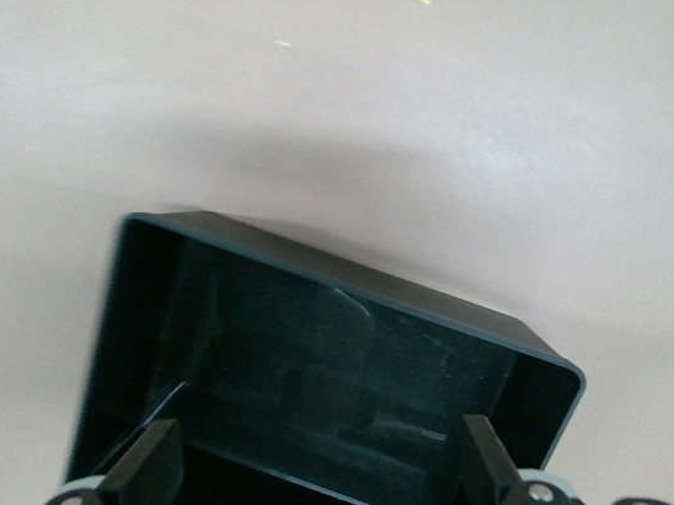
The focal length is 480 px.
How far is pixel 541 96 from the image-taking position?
13.71 inches

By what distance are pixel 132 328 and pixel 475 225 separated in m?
0.267

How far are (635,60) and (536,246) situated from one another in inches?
5.95

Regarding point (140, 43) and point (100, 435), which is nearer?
point (100, 435)

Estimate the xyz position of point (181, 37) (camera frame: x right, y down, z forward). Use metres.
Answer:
(-0.123, -0.170, 0.377)

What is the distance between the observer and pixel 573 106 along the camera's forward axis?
34.6cm

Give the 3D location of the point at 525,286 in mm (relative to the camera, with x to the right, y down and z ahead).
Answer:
(153, 28, 379)

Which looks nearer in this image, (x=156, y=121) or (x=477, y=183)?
(x=477, y=183)

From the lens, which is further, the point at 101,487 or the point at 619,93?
the point at 619,93

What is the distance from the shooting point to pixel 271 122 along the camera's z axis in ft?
1.250

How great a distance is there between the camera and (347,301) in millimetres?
384

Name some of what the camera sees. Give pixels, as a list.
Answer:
- box (363, 285)

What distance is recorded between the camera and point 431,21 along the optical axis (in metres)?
0.349

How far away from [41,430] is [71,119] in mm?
301

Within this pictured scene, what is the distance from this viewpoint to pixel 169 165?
40.0 centimetres

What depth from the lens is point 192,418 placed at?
0.418 meters

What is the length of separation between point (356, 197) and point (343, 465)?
231 mm

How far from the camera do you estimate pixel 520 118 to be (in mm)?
354
